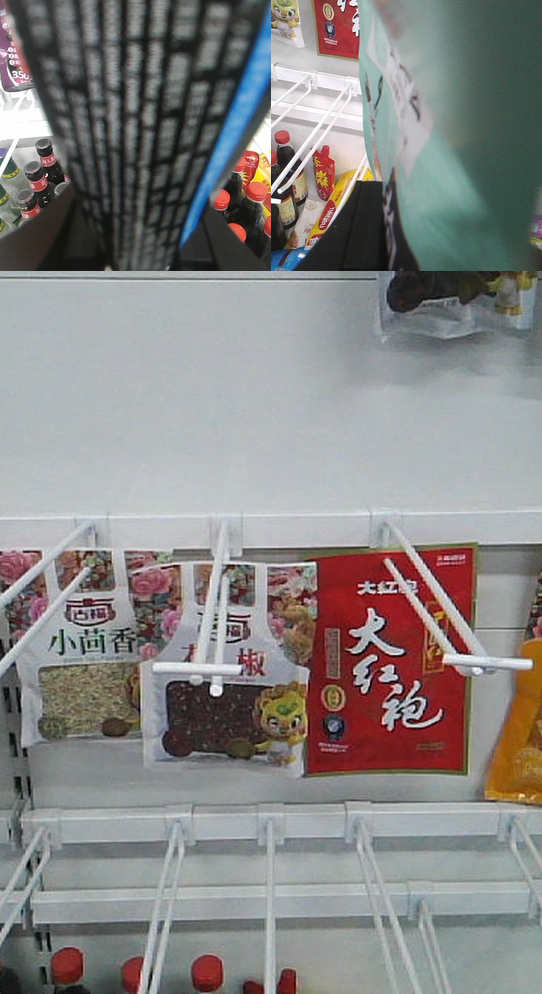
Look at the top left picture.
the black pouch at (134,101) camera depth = 4.6 centimeters
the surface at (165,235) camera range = 6.8 centimeters
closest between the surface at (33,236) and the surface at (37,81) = the surface at (37,81)
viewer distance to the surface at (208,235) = 7.8 centimeters
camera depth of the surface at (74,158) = 5.6 centimeters
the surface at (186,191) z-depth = 5.8 centimeters
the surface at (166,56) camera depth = 4.2 centimeters
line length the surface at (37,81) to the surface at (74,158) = 1.7 centimeters
